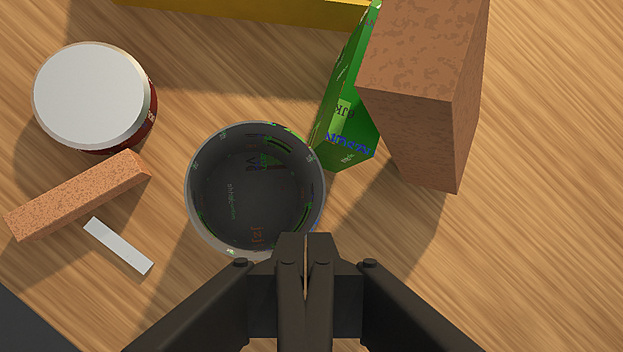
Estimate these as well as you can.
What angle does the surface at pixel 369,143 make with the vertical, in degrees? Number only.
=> 90
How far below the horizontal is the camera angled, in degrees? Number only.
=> 79
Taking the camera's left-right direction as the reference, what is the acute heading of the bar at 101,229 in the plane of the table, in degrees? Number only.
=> 39
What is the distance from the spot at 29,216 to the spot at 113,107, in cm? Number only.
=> 10
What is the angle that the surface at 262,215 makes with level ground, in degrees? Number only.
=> 0
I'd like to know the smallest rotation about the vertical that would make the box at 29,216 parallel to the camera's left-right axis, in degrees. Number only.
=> 32
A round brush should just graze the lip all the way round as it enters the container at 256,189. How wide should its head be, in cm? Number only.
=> 8
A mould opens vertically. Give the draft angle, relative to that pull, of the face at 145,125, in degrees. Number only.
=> 1
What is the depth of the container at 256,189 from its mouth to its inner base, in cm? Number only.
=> 11
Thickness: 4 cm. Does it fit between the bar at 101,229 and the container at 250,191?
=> yes
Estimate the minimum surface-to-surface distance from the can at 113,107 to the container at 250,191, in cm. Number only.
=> 6
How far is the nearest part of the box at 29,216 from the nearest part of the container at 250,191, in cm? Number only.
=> 4
